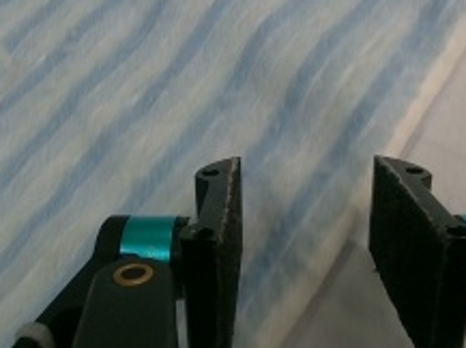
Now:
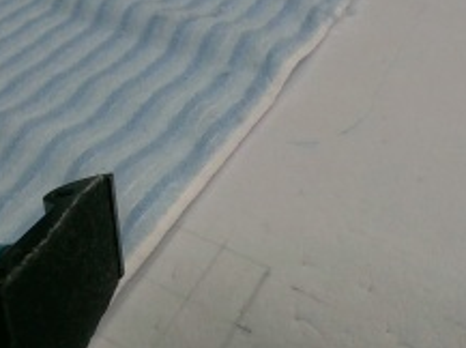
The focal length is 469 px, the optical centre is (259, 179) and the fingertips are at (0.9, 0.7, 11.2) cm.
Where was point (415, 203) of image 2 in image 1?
out of view
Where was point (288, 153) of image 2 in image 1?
out of view
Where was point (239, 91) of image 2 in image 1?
out of view
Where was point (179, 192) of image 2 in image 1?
[417, 82]
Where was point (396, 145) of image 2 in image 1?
out of view
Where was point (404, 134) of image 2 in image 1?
out of view
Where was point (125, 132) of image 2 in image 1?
out of view
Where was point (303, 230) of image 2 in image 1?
out of view
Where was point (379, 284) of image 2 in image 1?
out of view
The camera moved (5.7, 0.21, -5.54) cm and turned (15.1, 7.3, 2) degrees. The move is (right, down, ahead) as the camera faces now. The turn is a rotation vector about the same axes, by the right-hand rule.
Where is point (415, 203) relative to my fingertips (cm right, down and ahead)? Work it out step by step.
Same point in image 1: out of view, so can't triangulate
Depth ~ 18.6 cm
Right of the camera = (x - centre x) * depth / focal length = (415 - 259) * 18.6 / 469 = 6.2 cm
Down from the camera = (y - centre y) * depth / focal length = (203 - 179) * 18.6 / 469 = 1.0 cm
Offset = (right, down, depth) - fingertips = (6.2, 1.0, 18.6) - (0.9, 0.7, 11.2) = (5.3, 0.3, 7.4) cm
Would closing now pinch that exact spot? no
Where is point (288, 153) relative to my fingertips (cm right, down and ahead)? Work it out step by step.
Same point in image 1: out of view, so can't triangulate
Depth ~ 20.5 cm
Right of the camera = (x - centre x) * depth / focal length = (288 - 259) * 20.5 / 469 = 1.3 cm
Down from the camera = (y - centre y) * depth / focal length = (153 - 179) * 20.5 / 469 = -1.1 cm
Offset = (right, down, depth) - fingertips = (1.3, -1.1, 20.5) - (0.9, 0.7, 11.2) = (0.4, -1.8, 9.3) cm
Would closing now pinch that exact spot? no
